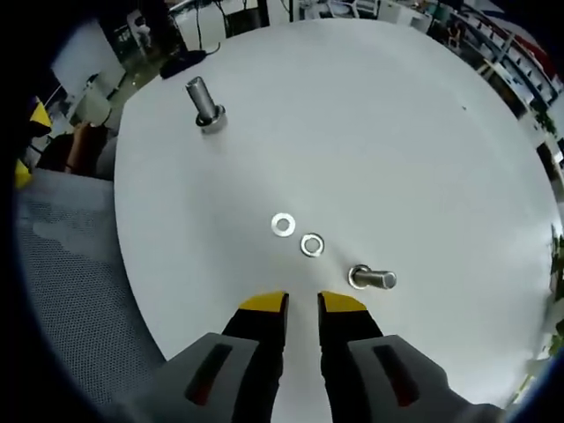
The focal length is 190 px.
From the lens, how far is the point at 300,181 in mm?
163

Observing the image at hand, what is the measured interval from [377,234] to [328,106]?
154 mm

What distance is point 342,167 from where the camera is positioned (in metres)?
0.166

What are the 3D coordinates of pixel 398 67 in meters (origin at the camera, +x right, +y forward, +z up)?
(0.198, 0.235, 0.274)

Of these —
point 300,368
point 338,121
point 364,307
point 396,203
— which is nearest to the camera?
point 364,307

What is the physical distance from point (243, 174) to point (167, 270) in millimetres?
121

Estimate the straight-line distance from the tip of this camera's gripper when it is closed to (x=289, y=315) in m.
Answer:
0.031

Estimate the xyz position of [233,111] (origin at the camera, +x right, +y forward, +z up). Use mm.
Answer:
(-76, 196, 121)

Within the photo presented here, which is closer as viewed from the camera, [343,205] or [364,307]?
[364,307]

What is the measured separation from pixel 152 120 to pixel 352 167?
30.9 cm

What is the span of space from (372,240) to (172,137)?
0.258m

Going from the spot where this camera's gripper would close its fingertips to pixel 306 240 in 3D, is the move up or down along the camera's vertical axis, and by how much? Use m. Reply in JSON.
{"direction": "up", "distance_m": 0.032}

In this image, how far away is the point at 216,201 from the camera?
160 millimetres

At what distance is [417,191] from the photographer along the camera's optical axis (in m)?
0.157

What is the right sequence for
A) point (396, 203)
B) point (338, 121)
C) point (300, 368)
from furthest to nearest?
point (338, 121), point (396, 203), point (300, 368)

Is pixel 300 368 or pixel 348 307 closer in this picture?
pixel 348 307

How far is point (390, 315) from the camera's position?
0.125 m

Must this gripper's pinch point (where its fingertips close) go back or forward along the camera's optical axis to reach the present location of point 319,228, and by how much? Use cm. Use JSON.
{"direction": "forward", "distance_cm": 2.2}

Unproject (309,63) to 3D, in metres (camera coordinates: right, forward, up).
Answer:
(0.023, 0.227, 0.232)

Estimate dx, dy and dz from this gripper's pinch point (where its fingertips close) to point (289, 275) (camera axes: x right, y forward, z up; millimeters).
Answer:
(-16, 12, 5)

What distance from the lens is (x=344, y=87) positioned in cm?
20.5

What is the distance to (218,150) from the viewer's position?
17.8 cm

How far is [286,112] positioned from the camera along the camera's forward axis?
190mm

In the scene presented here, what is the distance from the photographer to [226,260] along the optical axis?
14.4 cm

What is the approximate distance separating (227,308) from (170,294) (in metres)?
0.062

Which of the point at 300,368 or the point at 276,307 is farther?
the point at 300,368

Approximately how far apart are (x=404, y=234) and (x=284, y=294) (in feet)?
0.384
